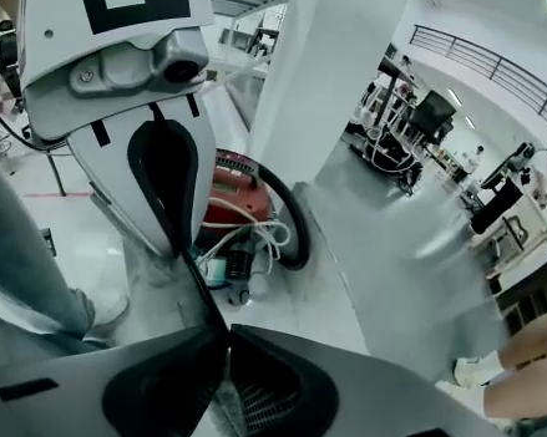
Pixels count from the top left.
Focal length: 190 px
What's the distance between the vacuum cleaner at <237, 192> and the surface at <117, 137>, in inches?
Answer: 12.8 inches
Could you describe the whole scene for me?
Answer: A gripper's dark and pale parts fill the near edges of a wide-angle, tilted view of a bright indoor workspace. Beside a white pillar sits a red machine with a black hose and a pale cord. Farther back there are desks, chairs, a railing up high and some people, over a shiny grey floor.
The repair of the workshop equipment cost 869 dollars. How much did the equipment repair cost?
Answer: 869 dollars
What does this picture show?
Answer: It shows a tilted, gripper-mounted camera's view of a bright workspace, with a red machine beside a white pillar and desks and chairs in the background.
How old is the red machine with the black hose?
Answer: Can't tell from the photo.
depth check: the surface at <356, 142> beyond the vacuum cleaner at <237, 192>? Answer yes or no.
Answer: yes
